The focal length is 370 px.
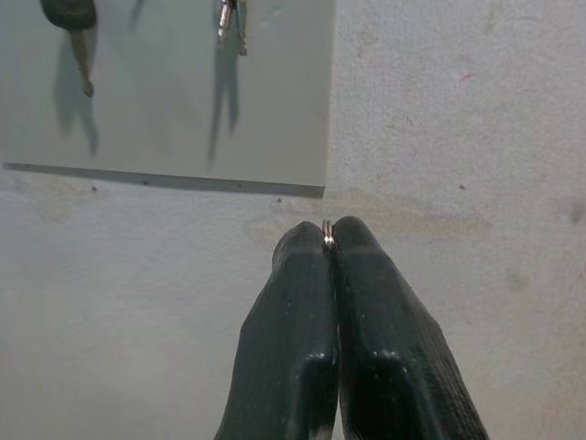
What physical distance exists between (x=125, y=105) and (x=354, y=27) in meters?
0.185

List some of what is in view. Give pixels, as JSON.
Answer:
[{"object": "small silver key ring", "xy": [326, 235]}]

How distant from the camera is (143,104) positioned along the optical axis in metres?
0.288

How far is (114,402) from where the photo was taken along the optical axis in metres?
0.422

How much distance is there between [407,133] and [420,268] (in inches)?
4.27

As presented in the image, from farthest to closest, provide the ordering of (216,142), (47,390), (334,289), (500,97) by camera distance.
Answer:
(47,390) → (216,142) → (500,97) → (334,289)

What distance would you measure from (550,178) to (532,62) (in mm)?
80

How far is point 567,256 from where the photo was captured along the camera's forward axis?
272 mm

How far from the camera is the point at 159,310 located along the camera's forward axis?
36.1 cm

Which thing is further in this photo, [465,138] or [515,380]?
[515,380]

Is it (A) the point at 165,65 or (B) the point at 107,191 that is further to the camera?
(B) the point at 107,191

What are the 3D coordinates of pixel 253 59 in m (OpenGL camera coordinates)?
(-0.030, 0.111, -0.261)

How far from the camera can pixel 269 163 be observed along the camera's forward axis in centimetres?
28.6

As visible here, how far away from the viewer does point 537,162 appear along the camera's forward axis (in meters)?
0.254

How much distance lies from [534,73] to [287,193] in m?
0.186

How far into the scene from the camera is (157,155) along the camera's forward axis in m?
0.301

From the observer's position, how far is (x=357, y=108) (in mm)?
262

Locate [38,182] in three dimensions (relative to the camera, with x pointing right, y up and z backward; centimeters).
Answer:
(-23.7, 3.0, -33.5)
